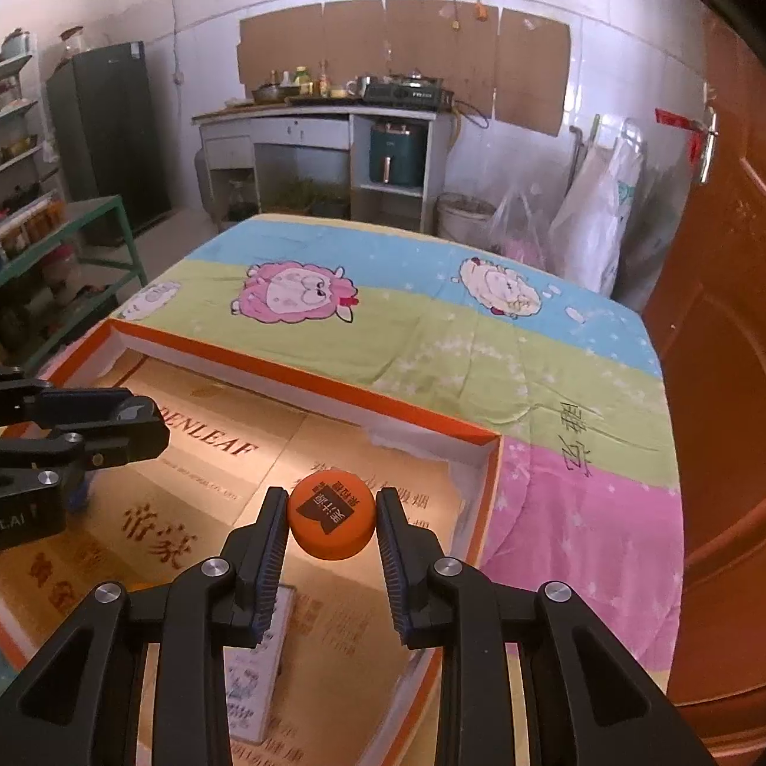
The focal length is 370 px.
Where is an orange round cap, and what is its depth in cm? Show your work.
Pixel: (330, 506)
Edges: (331, 469), (331, 560)
Apparent span = 560 - 469 = 91 px
Actual span: about 3.0 cm
Distance = focal length * actual span / apparent span = 370 * 3.0 / 91 = 12.2 cm
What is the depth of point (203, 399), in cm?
23.1
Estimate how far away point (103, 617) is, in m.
0.053
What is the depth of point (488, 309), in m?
0.299
